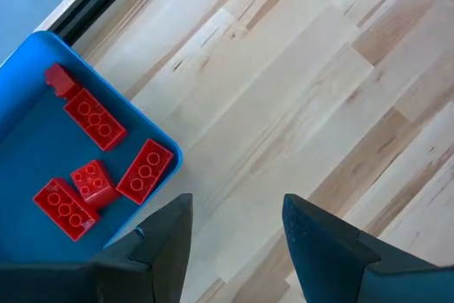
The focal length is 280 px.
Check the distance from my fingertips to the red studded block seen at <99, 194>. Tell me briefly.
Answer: About 23.4 centimetres straight-line.
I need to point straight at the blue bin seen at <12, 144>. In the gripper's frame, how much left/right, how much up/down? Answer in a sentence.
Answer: The gripper should go 24.6 centimetres left and 3.7 centimetres down.
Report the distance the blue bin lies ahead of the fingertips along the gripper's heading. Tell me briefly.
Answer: Approx. 21.0 centimetres.
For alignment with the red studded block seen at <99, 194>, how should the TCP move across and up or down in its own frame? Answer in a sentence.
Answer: Go 13.6 centimetres left and 8.2 centimetres down.
